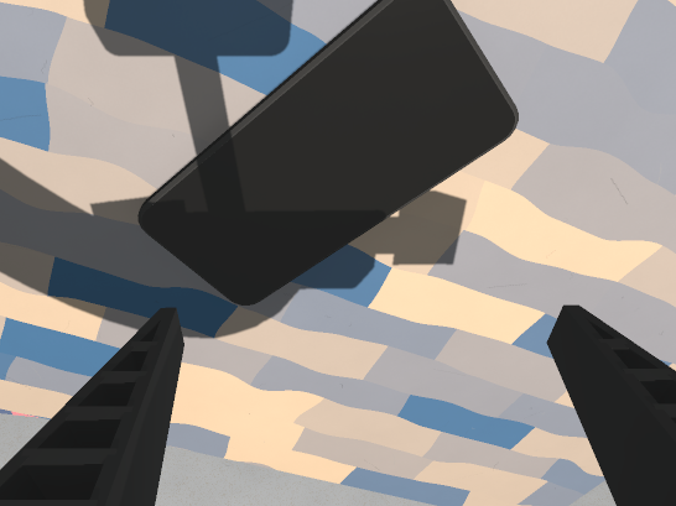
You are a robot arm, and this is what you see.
Input: If we only count the gripper's forward direction, how far is the phone located at (x=336, y=146) from the fingertips?
Options: 0.080 m | 0.146 m
Output: 0.080 m
Input: Straight-line distance, gripper fingertips to the spot at pixel (x=261, y=176)?
Options: 0.464 m | 0.086 m | 0.265 m | 0.151 m
Output: 0.086 m
Input: From the tips of the fingers, how far is it to the spot at pixel (x=377, y=81)?
Options: 0.090 m | 0.062 m
Output: 0.090 m
Input: what sideways move puts the gripper in line with the phone located at (x=336, y=146)?
Output: 0.003 m left
